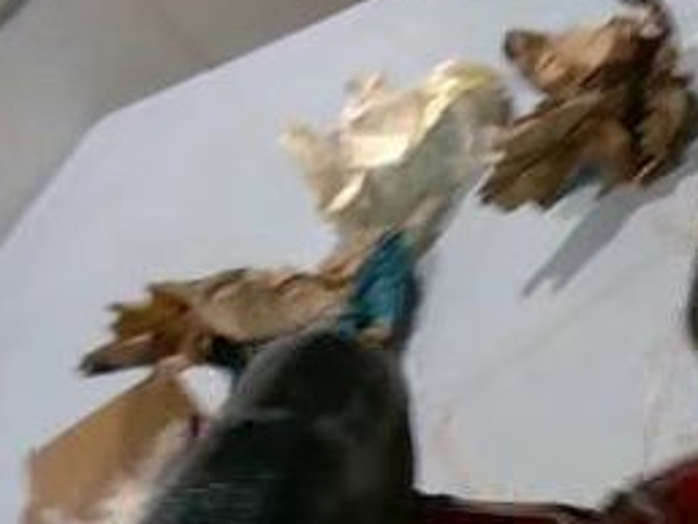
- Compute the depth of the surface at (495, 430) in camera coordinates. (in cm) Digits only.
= 35.1
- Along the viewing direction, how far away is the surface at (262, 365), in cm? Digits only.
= 9.2
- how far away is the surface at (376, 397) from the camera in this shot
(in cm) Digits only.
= 9.2
